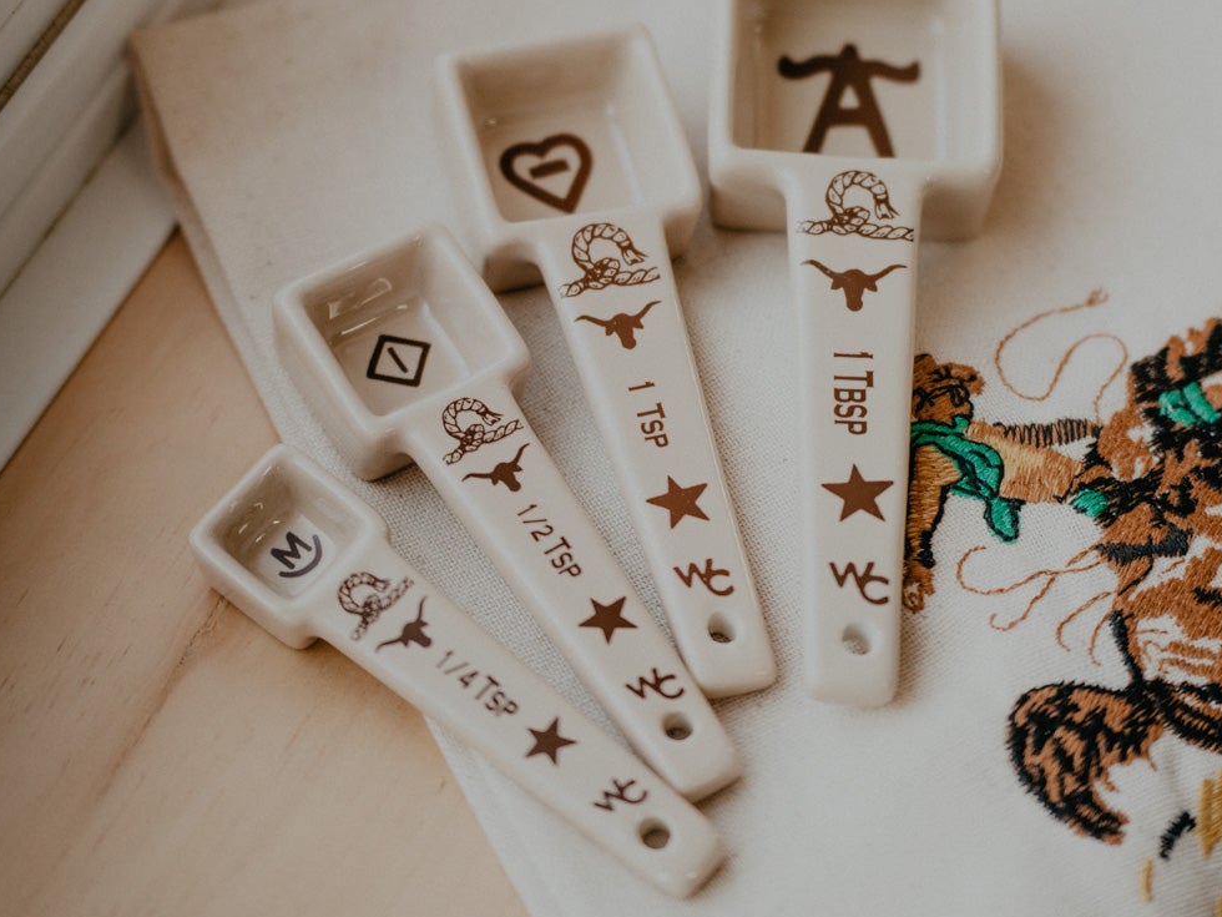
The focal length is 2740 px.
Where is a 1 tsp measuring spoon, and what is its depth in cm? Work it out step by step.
Position in the image: (617, 302)
Opposite edges: (528, 46), (743, 689)
Size in pixels = sqrt((743 - 528)^2 + (689 - 46)^2) = 678 px
True size ≈ 9.6 cm
Distance from the camera = focal length * true size / size in pixels = 2740 * 9.6 / 678 = 38.8 cm
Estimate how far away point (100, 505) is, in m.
0.390
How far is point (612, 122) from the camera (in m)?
0.412
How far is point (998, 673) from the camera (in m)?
0.369
